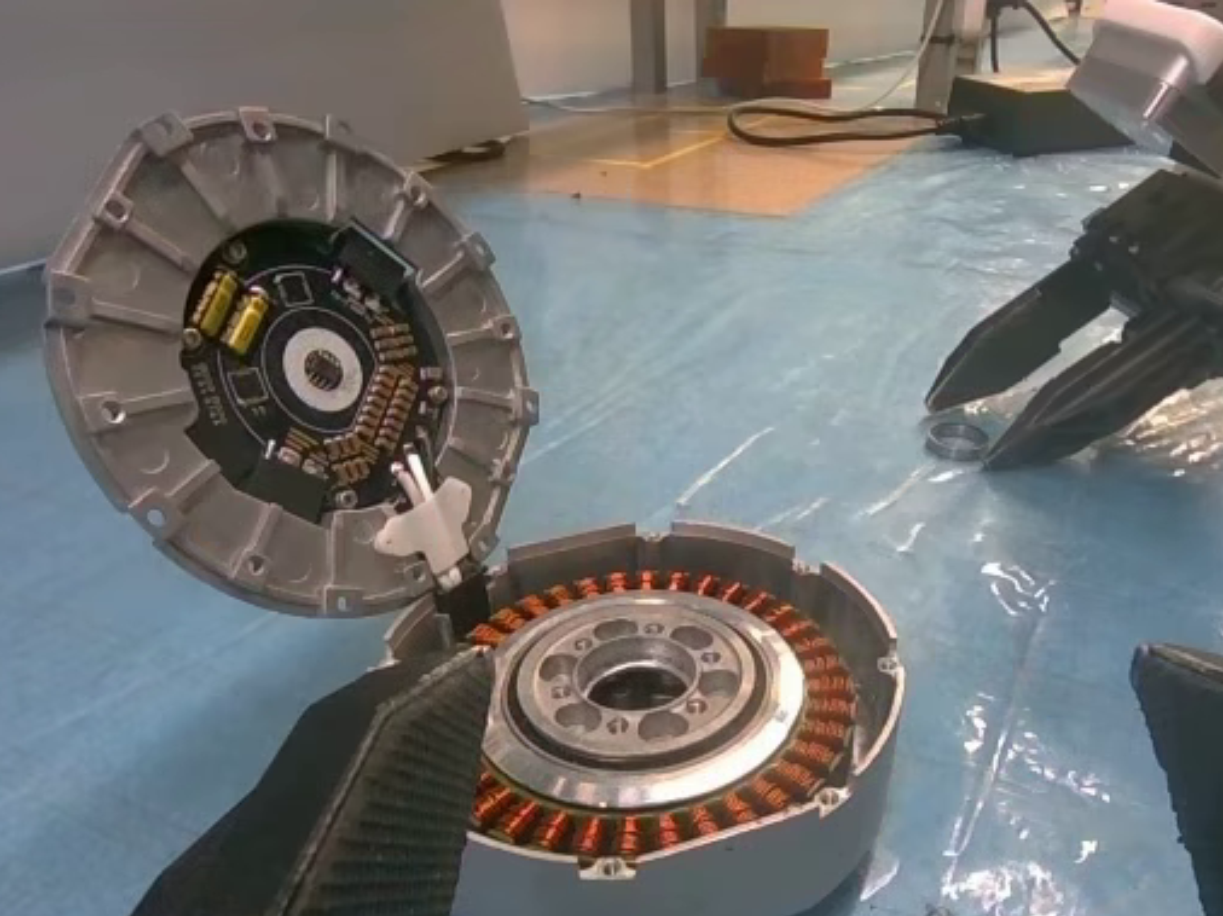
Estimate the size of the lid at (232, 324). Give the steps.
True size ≈ 8.5 cm
Opposite edges: (78, 220), (500, 506)
Apparent size = √((500 − 78)² + (506 − 220)²) = 510 px
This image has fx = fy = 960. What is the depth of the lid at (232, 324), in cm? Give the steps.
Distance from the camera = focal length × true size / apparent size = 960 × 8.5 / 510 = 16.0 cm
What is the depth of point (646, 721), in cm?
16.0
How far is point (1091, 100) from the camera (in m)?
0.27
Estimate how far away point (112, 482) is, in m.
0.14
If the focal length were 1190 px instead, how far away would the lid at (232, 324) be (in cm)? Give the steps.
Distance from the camera = focal length × true size / apparent size = 1190 × 8.5 / 510 = 19.8 cm
